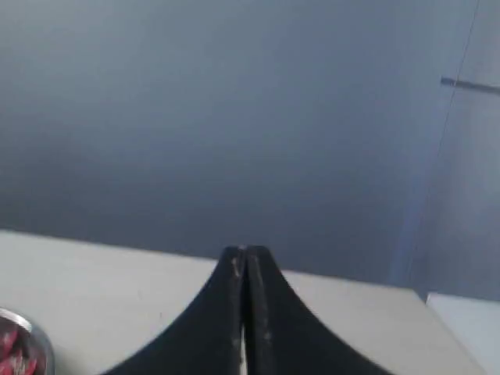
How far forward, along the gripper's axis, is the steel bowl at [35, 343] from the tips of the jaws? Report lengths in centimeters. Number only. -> 21.3
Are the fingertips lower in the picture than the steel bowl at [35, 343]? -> no
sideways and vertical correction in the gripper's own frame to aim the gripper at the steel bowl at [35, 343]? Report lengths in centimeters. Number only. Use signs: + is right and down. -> [-21.6, 23.3]
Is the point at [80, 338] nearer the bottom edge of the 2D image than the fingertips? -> yes
